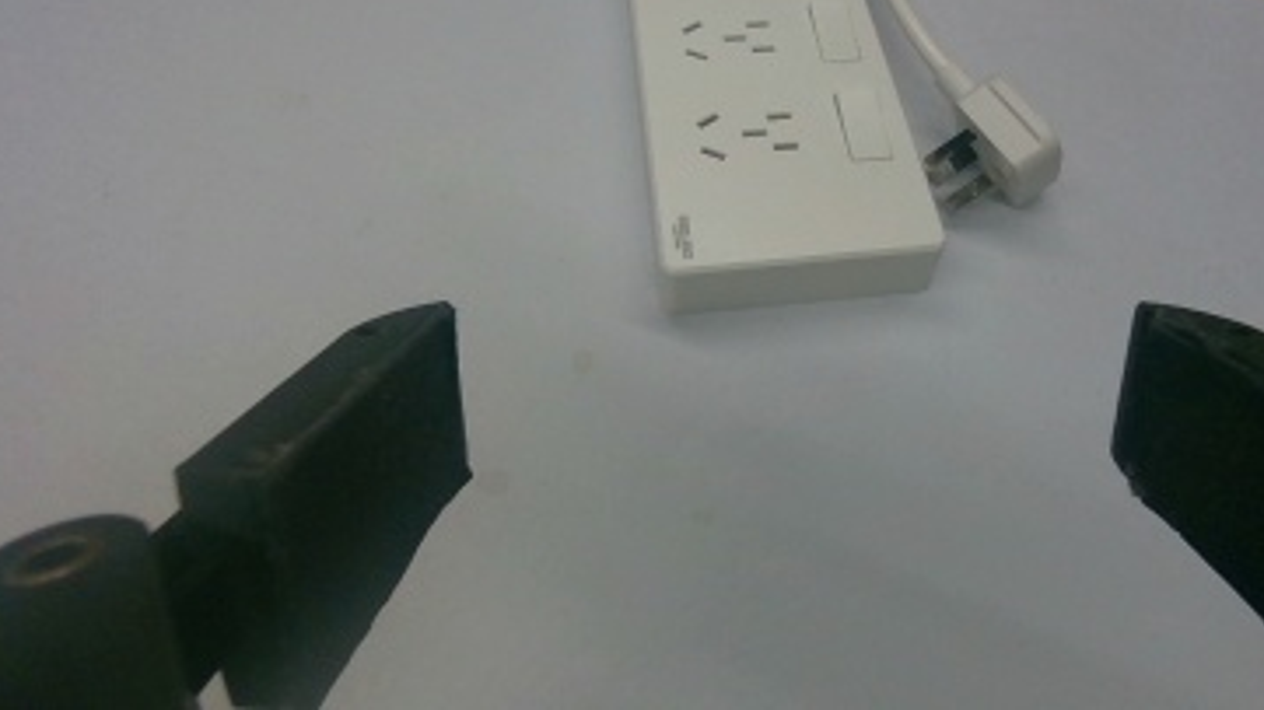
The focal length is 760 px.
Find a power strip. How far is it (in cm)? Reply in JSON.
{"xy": [796, 215], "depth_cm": 23.0}
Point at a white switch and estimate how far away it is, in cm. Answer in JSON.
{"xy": [859, 113], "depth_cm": 25.0}
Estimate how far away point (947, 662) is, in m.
0.192
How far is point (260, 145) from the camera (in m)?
0.268
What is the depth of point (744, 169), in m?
0.238
